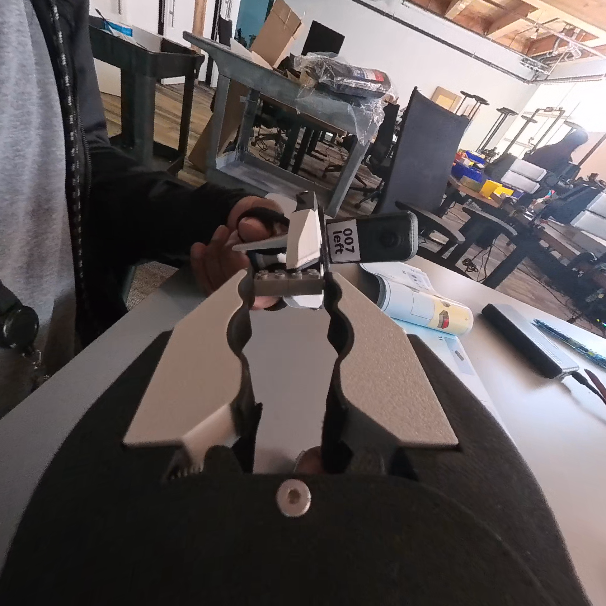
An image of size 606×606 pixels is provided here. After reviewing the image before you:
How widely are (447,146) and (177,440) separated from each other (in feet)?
4.759

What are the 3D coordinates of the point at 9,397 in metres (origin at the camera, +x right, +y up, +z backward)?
(-0.222, -0.072, -0.213)

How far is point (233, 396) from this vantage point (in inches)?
2.84

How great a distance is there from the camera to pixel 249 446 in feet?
0.657

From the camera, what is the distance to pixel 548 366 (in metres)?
0.401

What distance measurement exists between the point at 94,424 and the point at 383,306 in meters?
0.322

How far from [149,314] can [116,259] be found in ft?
0.440

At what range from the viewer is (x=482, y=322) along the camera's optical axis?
0.462m

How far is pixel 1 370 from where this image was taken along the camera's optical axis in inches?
8.09

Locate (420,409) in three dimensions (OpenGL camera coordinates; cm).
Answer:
(2.9, -2.6, -7.2)

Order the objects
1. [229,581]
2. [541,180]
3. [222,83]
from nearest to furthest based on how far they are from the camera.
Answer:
[229,581] → [541,180] → [222,83]

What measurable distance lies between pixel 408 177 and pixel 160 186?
1.029 m

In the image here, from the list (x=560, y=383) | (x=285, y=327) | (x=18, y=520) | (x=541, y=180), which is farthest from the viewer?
(x=541, y=180)

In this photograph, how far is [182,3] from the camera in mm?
4344

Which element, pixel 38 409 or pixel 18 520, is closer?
pixel 18 520

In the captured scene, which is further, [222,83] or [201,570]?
[222,83]

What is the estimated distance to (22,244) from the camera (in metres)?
0.211

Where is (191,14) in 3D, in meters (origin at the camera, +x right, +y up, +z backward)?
(-1.841, 4.762, -4.646)

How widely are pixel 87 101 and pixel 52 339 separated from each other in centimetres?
24.0

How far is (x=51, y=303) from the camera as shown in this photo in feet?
0.790

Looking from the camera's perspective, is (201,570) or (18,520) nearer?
(201,570)

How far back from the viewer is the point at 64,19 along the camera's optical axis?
0.224 meters

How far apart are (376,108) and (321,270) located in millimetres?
1728
